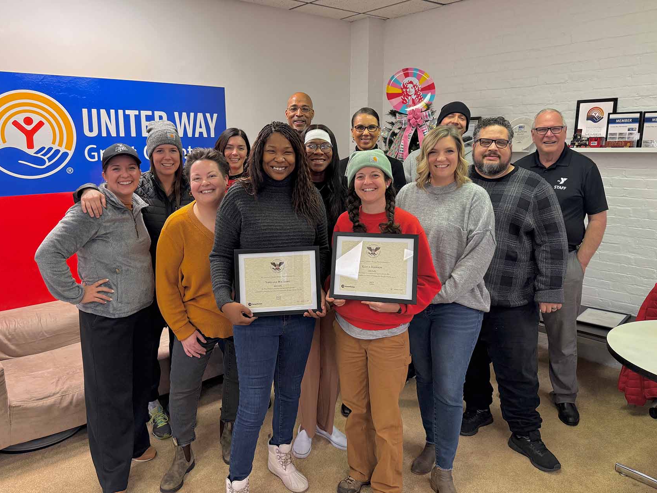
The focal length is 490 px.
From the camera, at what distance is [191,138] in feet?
14.6

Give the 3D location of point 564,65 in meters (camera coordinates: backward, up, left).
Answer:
(-4.18, 1.53, -1.99)

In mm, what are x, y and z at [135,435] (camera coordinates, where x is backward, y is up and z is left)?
(-2538, -977, 998)

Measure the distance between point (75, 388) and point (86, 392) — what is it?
68cm

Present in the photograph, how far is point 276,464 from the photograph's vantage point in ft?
8.12

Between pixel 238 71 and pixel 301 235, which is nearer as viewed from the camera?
pixel 301 235

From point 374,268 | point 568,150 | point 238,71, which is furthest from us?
point 238,71

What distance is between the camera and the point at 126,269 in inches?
85.4

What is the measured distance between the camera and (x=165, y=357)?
3124 millimetres

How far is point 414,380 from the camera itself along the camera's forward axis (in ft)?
12.0

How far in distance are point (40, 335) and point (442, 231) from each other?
2758mm

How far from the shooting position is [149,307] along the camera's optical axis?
2323 millimetres

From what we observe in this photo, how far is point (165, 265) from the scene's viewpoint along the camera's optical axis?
214cm

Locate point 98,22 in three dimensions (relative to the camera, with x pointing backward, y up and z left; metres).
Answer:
(-3.84, 1.76, 1.80)

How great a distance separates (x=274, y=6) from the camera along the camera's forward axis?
16.1 feet

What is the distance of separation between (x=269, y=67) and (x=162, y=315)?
11.4ft

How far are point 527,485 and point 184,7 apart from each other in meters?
4.39

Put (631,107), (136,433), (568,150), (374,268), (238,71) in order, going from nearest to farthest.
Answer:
(374,268)
(136,433)
(568,150)
(631,107)
(238,71)

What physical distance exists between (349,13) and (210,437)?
440cm

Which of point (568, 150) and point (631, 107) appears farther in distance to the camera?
point (631, 107)

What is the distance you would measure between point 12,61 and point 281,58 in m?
2.47

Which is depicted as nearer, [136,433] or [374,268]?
[374,268]

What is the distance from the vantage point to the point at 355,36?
565 cm
